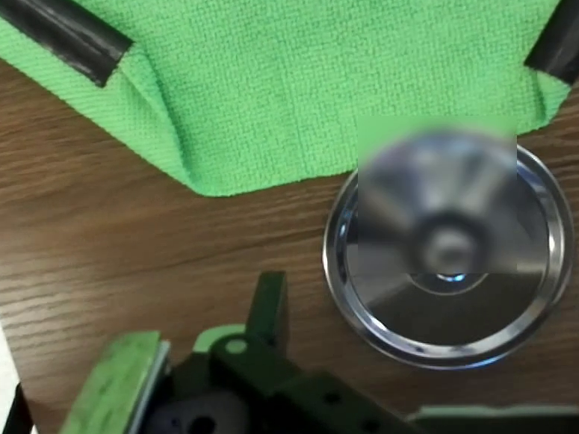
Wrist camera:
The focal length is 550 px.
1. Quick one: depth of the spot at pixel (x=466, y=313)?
~21.5 centimetres.
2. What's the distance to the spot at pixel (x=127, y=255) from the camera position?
~24.0 centimetres.
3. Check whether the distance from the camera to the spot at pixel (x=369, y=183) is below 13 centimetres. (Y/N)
N.
